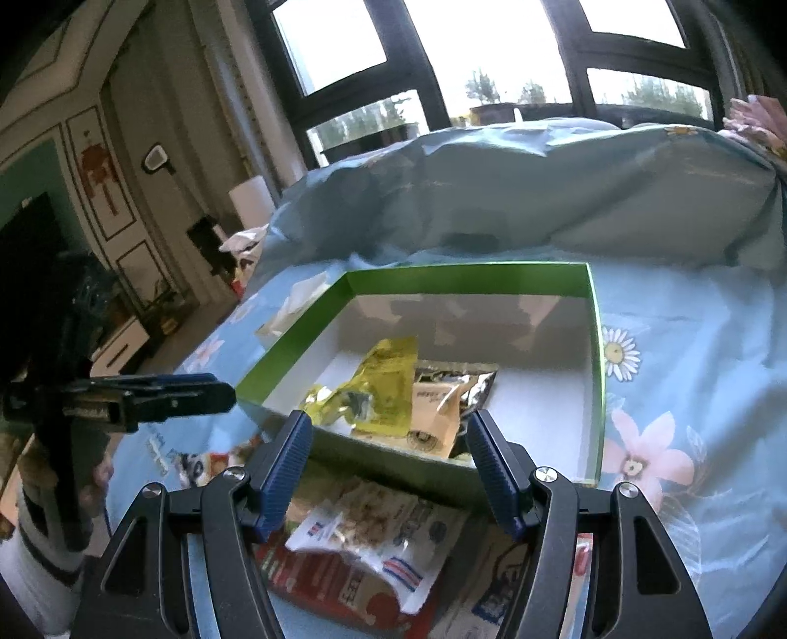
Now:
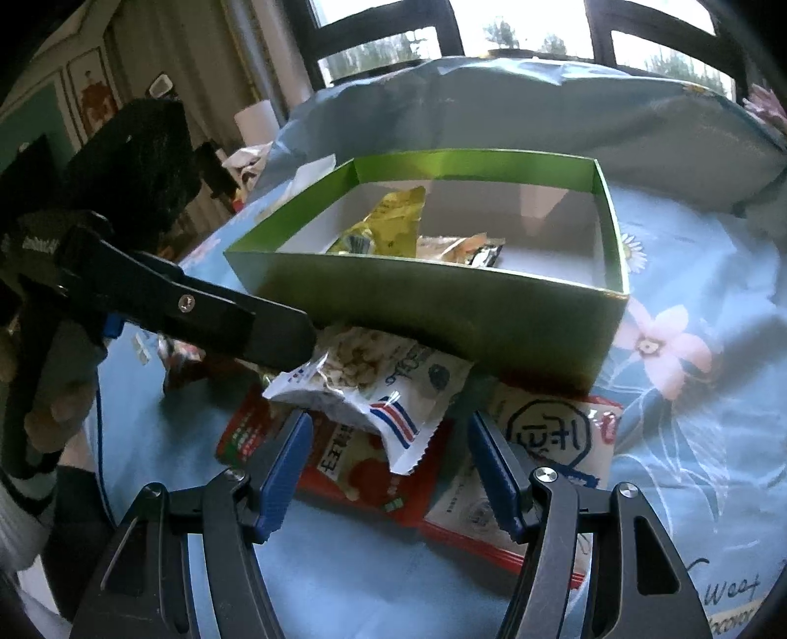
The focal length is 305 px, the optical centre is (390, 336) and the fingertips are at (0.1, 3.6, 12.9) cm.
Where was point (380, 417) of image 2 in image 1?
[391, 575]
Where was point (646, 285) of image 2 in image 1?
[636, 394]
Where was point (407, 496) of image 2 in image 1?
[414, 622]
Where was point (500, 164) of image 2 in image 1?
[491, 278]
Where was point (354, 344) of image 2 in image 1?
[363, 501]
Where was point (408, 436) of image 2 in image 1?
[413, 583]
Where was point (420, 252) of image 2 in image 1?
[416, 405]
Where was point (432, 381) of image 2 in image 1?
[432, 537]
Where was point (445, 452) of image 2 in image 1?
[444, 584]
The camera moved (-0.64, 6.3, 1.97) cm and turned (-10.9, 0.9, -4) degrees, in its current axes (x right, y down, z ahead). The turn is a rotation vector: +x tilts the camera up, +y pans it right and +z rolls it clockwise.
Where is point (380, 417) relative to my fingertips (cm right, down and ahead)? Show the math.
In image 1: (391, 575)
Lens distortion: too large to triangulate
Depth ≈ 11.8 cm
Right of the camera = (x − centre x) × depth / focal length = (380 − 390) × 11.8 / 305 = -0.4 cm
Down from the camera = (y − centre y) × depth / focal length = (417 − 336) × 11.8 / 305 = 3.1 cm
Offset = (right, down, depth) − fingertips = (-0.4, 3.1, 11.8) − (0.1, 3.6, 12.9) = (-0.5, -0.5, -1.1) cm
Between the fingers? yes
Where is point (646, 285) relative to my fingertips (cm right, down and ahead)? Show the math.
In image 1: (636, 394)
Lens distortion: too large to triangulate
Depth ≈ 17.1 cm
Right of the camera ≈ 19.8 cm
Down from the camera ≈ -4.0 cm
Offset = (right, down, depth) − fingertips = (19.8, -4.0, 17.1) − (0.1, 3.6, 12.9) = (19.7, -7.6, 4.2) cm
Between the fingers? no
